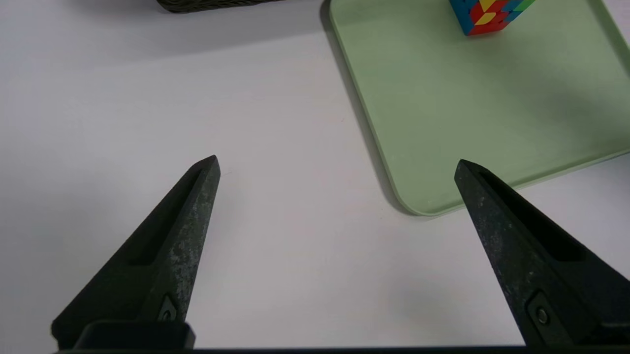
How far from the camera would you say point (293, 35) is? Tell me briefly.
The distance between the lens and point (293, 35) is 34.0 centimeters.
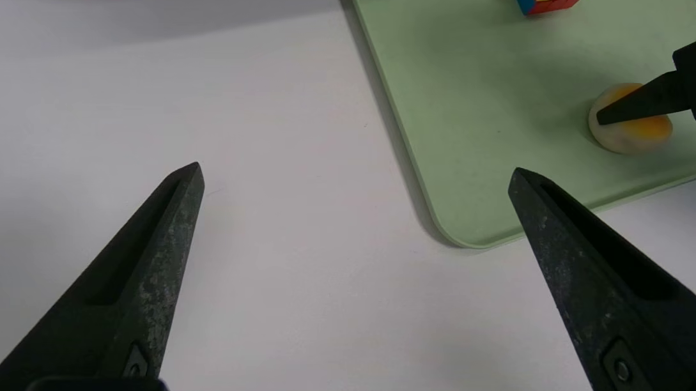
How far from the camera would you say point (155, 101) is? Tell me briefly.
The distance between the lens and point (155, 101) is 29.4 centimeters.
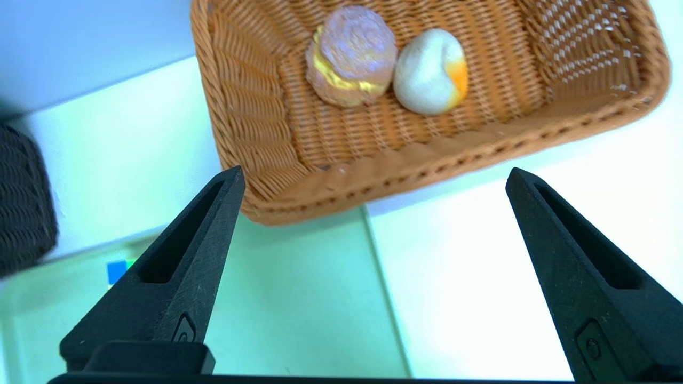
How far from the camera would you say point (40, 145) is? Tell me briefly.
The distance between the lens and point (40, 145) is 37.0 centimeters.
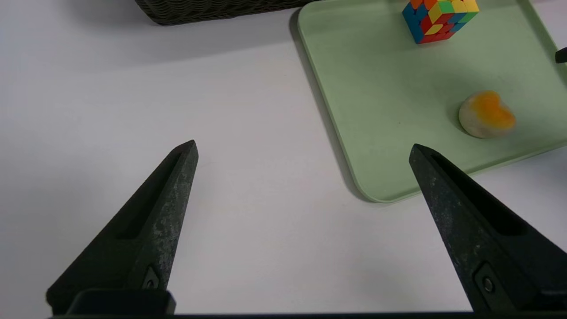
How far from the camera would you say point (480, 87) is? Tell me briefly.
The distance between the lens and point (480, 87) is 38.5 centimeters.
